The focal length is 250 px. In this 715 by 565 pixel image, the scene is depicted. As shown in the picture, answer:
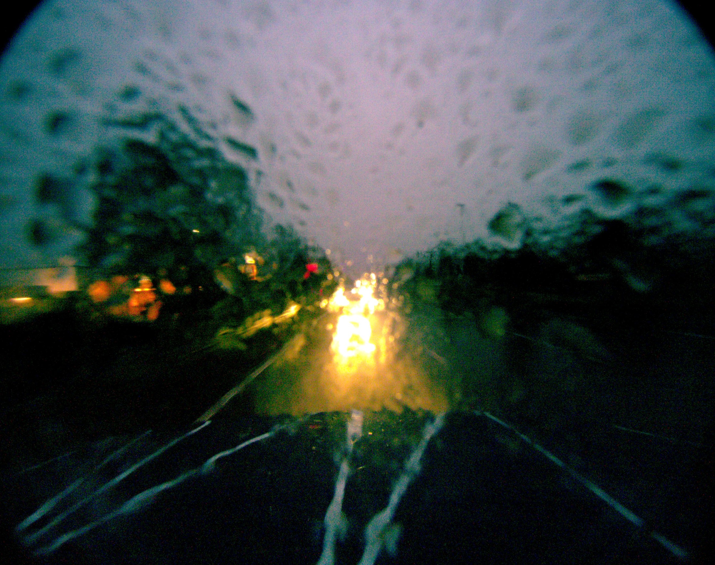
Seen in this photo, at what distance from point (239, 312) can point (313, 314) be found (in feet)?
65.3

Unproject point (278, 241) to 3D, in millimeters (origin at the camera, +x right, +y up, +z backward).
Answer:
(-6534, 3570, -20388)

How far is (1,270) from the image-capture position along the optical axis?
3712 centimetres

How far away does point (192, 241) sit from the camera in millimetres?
5190

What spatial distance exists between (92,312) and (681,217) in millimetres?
65831

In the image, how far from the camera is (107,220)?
7.12 metres

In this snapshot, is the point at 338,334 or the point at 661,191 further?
the point at 661,191

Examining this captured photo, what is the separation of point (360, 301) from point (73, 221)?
12321mm

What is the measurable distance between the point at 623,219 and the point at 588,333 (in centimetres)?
2825

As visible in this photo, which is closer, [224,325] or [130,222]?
[130,222]

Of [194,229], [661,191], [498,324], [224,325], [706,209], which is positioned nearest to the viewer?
[194,229]

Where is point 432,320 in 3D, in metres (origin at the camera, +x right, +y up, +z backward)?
(3.06, -1.49, -10.48)

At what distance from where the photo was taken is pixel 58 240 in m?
7.08

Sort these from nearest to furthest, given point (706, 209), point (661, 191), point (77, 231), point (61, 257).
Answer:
point (77, 231) → point (61, 257) → point (706, 209) → point (661, 191)

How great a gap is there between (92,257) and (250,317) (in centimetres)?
2192

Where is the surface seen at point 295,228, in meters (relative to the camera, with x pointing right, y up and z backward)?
(-5.29, 4.74, -20.85)

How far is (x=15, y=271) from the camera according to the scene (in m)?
37.5

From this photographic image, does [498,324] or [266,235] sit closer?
[266,235]

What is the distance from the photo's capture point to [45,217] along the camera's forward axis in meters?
6.86

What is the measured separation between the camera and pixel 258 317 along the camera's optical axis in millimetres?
27730

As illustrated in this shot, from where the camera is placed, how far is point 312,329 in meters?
9.82

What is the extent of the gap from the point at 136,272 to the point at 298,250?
12843mm

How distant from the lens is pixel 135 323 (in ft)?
53.1
